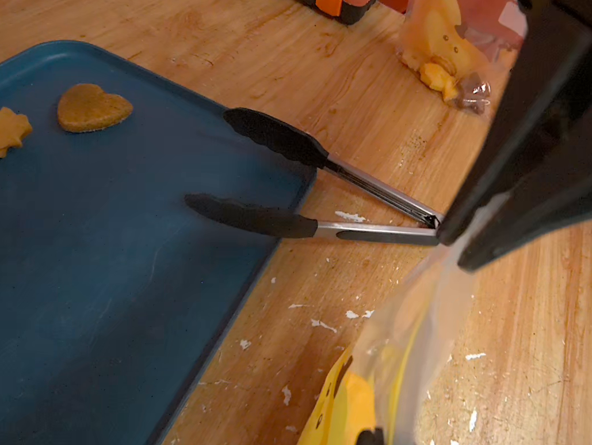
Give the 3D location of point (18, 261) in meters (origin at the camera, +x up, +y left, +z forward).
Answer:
(-0.024, 0.175, 0.306)

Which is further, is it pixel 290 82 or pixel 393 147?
pixel 290 82

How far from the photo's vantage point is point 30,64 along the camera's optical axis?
0.412 meters

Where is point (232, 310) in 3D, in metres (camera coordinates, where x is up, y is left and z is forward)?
(-0.059, 0.042, 0.296)

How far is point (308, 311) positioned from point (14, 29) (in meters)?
0.381

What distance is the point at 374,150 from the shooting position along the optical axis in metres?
0.410

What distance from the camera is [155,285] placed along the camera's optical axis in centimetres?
30.3

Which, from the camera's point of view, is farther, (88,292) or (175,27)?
(175,27)

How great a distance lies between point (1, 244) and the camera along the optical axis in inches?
12.32

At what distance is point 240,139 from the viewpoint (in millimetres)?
390

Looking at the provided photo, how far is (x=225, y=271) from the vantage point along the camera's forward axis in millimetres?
312

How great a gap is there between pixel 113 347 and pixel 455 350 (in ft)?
0.786

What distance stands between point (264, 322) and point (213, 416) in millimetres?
64

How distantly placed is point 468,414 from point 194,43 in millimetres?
445

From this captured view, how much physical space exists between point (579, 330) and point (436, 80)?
32.6 centimetres

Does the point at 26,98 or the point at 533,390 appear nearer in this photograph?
the point at 533,390

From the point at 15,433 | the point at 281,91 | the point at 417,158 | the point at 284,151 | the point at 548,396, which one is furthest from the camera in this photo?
the point at 281,91

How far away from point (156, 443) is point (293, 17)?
1.554ft

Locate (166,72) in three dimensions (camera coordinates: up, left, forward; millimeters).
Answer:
(141, 123, 437)

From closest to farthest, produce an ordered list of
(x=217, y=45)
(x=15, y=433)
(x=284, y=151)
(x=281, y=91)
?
1. (x=15, y=433)
2. (x=284, y=151)
3. (x=281, y=91)
4. (x=217, y=45)

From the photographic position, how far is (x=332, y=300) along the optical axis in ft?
1.014

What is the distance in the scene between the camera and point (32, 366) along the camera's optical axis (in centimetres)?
27.0

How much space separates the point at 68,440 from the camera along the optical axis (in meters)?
0.249
